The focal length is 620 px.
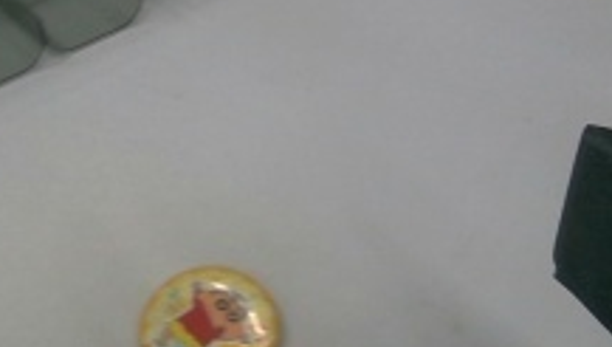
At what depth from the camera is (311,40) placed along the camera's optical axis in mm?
317

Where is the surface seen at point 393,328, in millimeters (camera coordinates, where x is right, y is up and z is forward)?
(26, -48, 206)

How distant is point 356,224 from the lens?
234 millimetres

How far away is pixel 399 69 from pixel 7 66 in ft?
0.625

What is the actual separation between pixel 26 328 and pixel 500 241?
0.165 m

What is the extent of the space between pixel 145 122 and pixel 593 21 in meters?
0.234

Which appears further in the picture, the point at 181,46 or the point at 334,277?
the point at 181,46

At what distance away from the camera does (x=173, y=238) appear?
0.224 m

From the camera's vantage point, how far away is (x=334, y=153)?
260mm

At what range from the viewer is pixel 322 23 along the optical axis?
1.079 feet

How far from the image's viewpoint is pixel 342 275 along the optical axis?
0.219 metres

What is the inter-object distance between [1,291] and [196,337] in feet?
0.237

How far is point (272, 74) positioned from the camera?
0.969ft

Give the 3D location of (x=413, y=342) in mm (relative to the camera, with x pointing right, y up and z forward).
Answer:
(32, -52, 204)

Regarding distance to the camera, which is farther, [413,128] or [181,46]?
[181,46]

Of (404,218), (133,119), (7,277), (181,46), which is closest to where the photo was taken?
(7,277)

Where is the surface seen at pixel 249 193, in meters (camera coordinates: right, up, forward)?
(-0.023, -0.008, 0.242)

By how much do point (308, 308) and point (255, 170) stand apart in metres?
0.065

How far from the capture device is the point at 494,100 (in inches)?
11.36

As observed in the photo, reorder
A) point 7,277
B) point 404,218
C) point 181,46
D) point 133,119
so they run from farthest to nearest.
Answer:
point 181,46
point 133,119
point 404,218
point 7,277

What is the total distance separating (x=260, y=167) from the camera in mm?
252

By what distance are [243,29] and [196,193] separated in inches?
4.66
